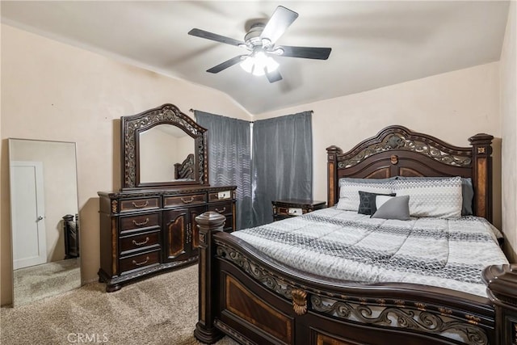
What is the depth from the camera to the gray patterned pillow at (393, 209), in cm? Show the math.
Edge pixels: (371, 216), (410, 216)
True size across the view ≈ 37.5 cm
Size in the image = 410 - 371 = 39 px
Focal length ≈ 240 px
Distance = focal length * true size / size in the image = 240 * 37.5 / 39 = 230.8 cm
